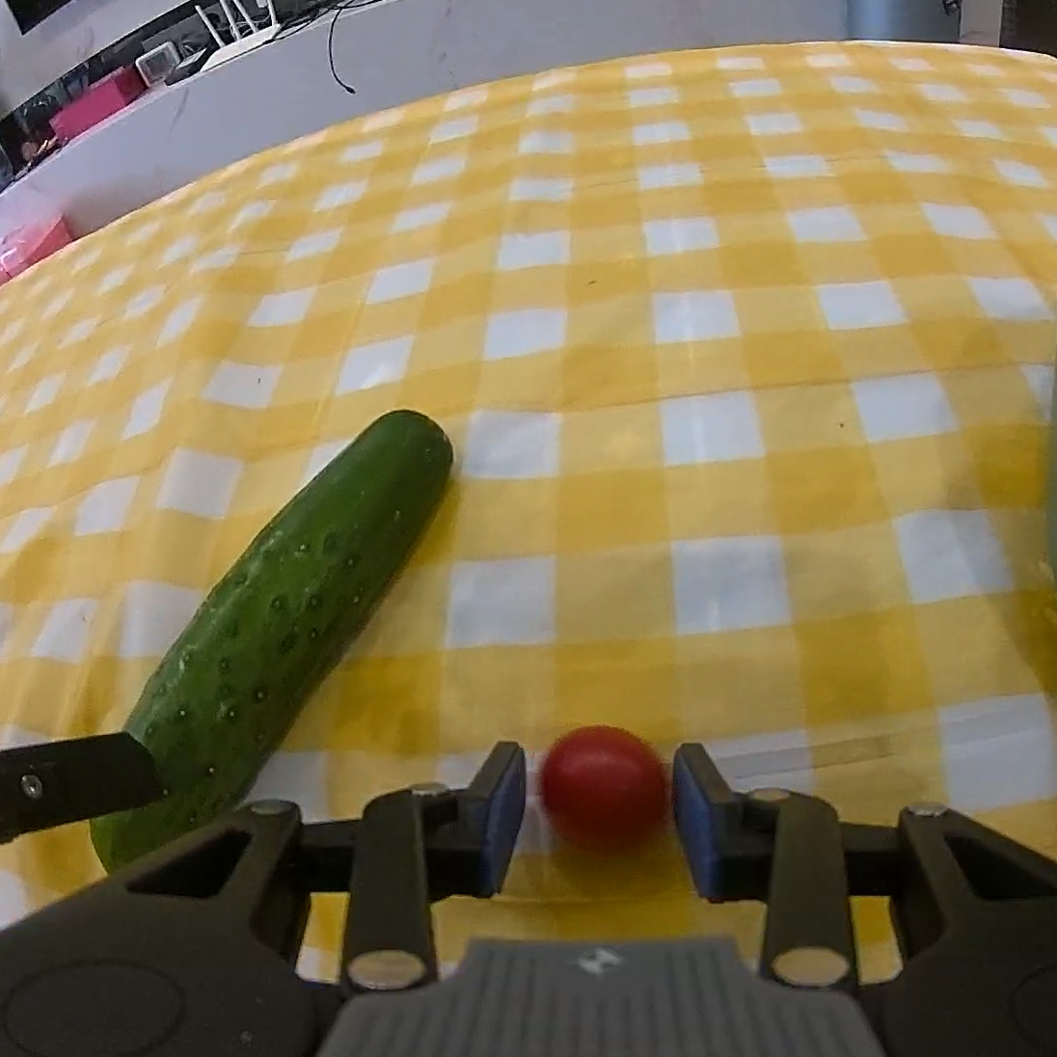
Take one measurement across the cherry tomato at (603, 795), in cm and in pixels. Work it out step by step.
Actual size ≈ 2.5 cm
Opposite edges: (603, 725), (603, 852)
Size in the image = 852 - 725 = 127 px
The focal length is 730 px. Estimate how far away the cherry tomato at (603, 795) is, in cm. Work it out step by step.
Depth = focal length × actual size / size in the image = 730 × 2.5 / 127 = 14.4 cm
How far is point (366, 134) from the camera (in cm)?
40.3
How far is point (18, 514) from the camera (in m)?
0.272
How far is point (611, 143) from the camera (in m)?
0.333
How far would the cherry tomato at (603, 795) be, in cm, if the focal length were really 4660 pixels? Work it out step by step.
Depth = focal length × actual size / size in the image = 4660 × 2.5 / 127 = 91.7 cm
